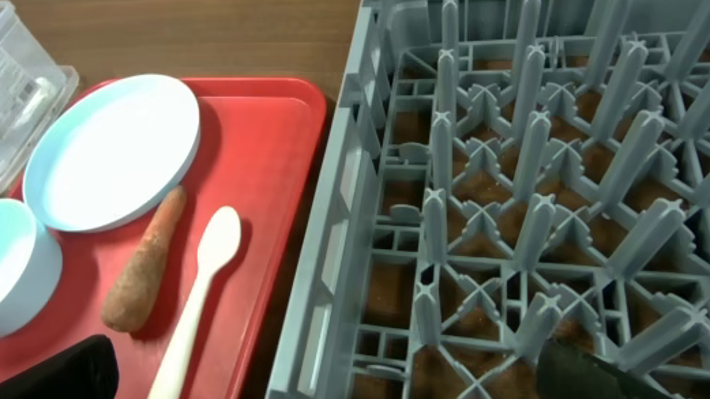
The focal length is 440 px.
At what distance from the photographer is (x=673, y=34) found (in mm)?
353

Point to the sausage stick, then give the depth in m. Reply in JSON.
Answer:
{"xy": [147, 259], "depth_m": 0.323}

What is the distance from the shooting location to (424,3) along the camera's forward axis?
368 millimetres

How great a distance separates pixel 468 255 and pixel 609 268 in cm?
8.1

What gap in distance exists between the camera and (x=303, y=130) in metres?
0.39

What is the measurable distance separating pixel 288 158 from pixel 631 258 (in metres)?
0.26

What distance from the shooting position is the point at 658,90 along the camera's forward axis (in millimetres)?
333

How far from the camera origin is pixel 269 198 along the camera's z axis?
36.0 centimetres

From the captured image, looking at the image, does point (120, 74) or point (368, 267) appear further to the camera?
point (120, 74)

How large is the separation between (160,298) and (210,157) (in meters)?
0.14

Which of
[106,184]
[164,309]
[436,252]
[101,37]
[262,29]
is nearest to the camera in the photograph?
[436,252]

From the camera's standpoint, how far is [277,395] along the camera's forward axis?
0.19 m

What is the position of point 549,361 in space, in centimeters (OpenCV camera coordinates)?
(4.0, 3.3, 9.4)

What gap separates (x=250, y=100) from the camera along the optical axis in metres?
0.43

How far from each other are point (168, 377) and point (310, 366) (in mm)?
129

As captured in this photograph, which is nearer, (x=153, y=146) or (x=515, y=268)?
(x=515, y=268)

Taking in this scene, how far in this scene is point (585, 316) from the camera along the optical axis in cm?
25.7

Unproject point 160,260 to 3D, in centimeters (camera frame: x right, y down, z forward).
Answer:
(-15.0, 4.7, 33.0)
